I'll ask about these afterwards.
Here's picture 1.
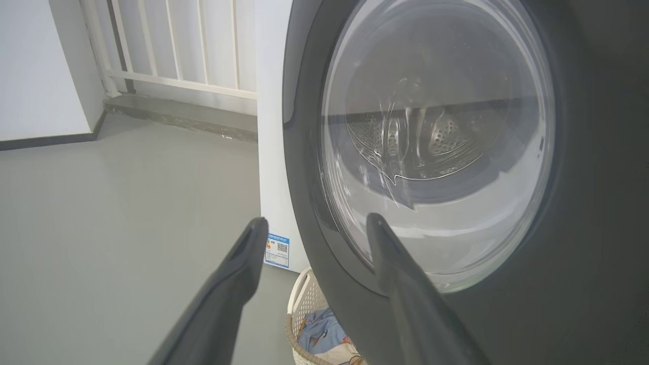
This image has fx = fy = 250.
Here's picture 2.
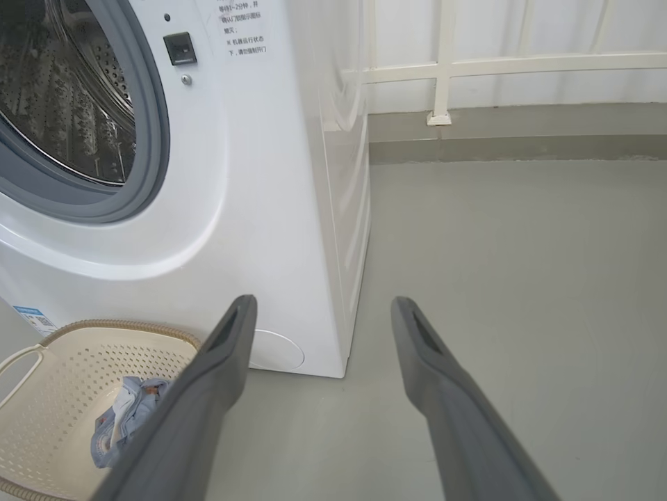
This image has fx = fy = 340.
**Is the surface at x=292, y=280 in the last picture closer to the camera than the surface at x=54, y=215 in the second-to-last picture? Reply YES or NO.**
YES.

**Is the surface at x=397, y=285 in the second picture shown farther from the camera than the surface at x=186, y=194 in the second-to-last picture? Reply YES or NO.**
NO.

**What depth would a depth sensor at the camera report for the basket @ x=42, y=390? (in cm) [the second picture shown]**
46.0

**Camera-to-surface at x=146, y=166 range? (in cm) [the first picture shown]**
100.9

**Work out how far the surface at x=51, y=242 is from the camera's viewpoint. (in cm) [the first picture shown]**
63.7

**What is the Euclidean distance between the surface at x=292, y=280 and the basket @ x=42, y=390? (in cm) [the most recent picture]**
41.2

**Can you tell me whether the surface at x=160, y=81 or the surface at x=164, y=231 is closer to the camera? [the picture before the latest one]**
surface at x=164, y=231

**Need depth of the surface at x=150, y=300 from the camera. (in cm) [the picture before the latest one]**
54.5

